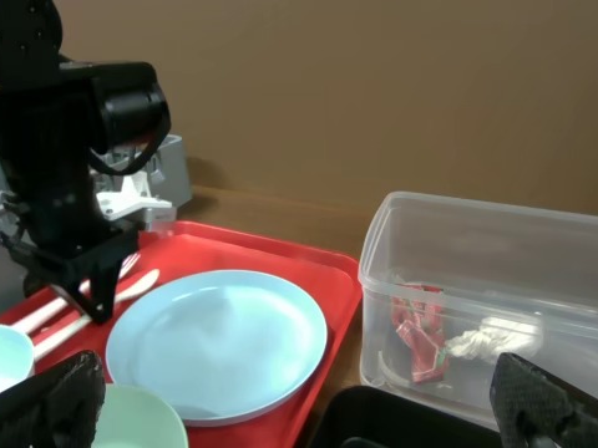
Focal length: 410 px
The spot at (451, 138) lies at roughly 21.5 in from the camera.
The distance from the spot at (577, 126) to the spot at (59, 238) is 22.5 in.
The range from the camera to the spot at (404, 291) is 10.6 in.
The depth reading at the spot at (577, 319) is 15.5 in.
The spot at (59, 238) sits 12.1 in from the camera.
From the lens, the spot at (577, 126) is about 19.3 in away.
